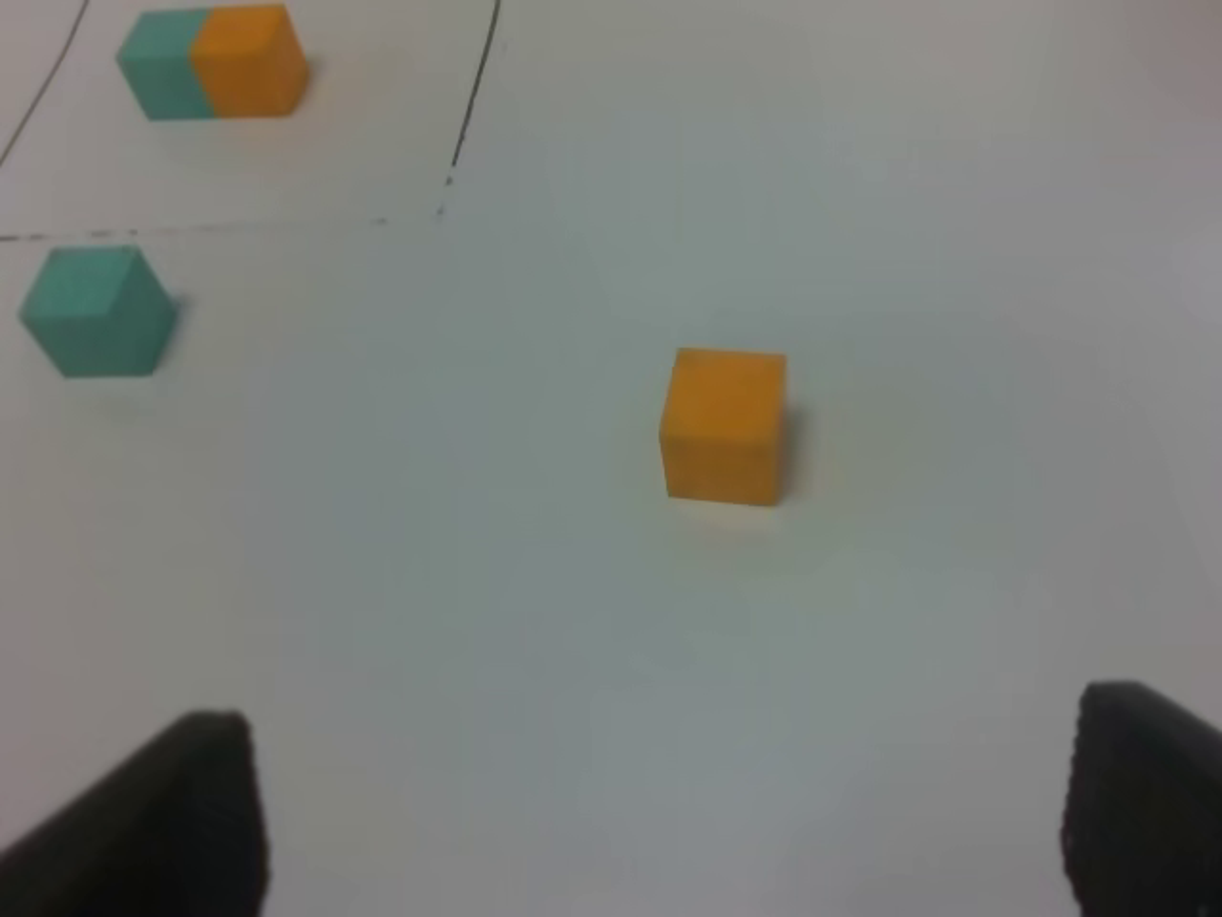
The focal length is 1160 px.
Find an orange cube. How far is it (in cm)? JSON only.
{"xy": [726, 426], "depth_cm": 39.4}
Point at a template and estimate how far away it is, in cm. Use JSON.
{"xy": [209, 62], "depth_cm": 57.2}
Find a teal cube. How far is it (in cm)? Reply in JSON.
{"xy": [94, 308], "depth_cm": 47.3}
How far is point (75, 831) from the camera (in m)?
0.09
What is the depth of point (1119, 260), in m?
0.48
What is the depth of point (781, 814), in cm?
35.1
